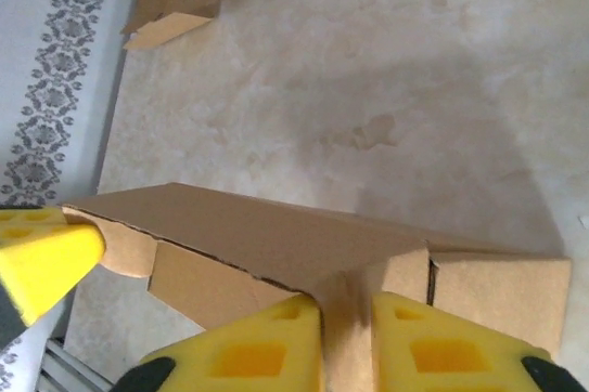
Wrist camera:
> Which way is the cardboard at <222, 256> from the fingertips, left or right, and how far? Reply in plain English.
1.3 inches left or so.
